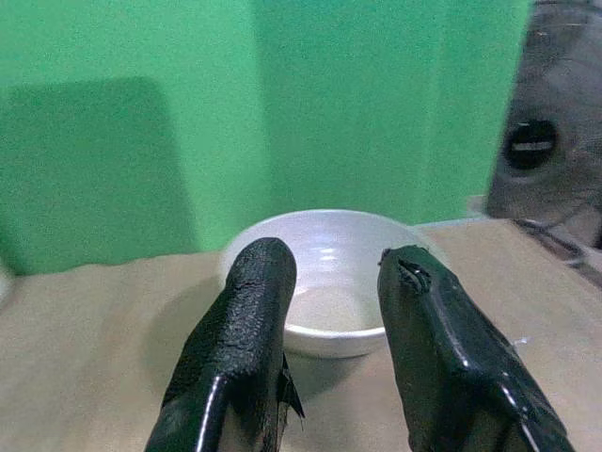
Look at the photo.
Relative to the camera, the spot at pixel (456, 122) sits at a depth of 0.39 m.
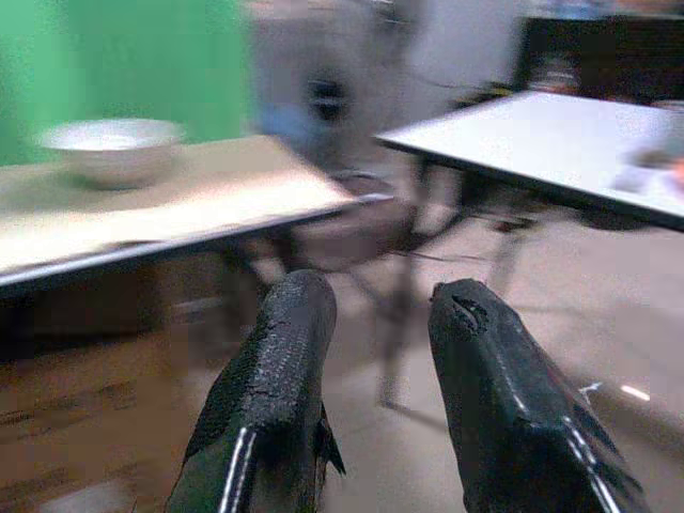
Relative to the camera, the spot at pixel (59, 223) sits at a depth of 0.47 m.
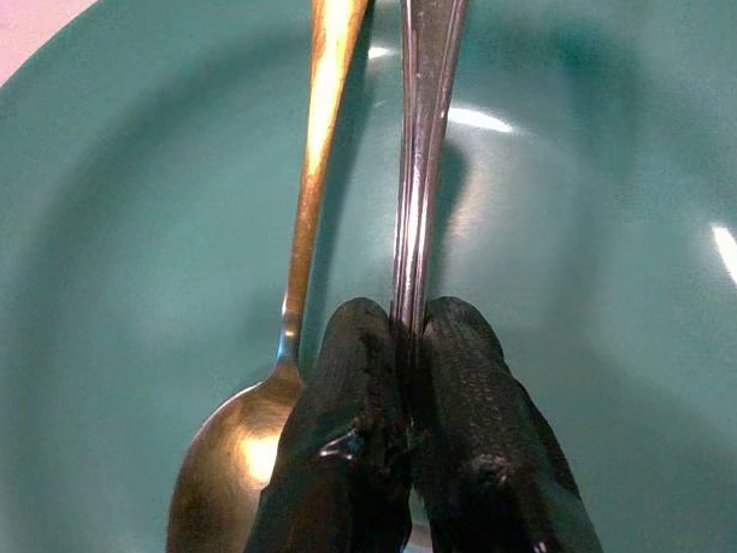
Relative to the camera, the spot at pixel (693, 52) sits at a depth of 0.11 m.
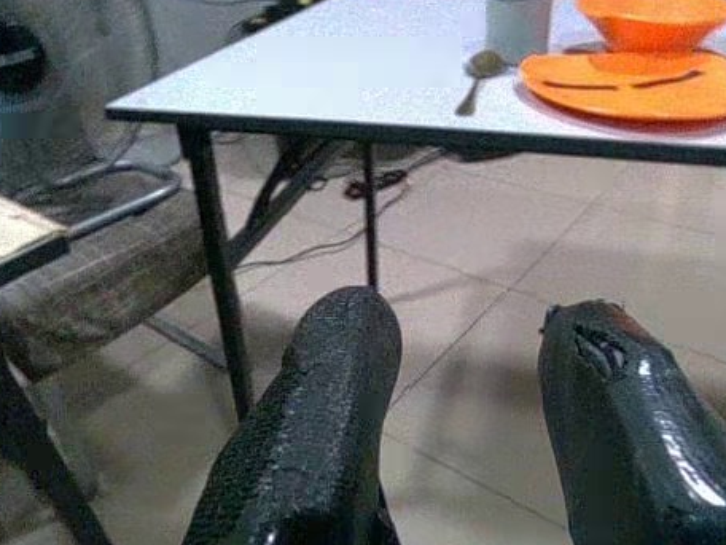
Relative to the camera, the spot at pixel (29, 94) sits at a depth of 0.89 m.
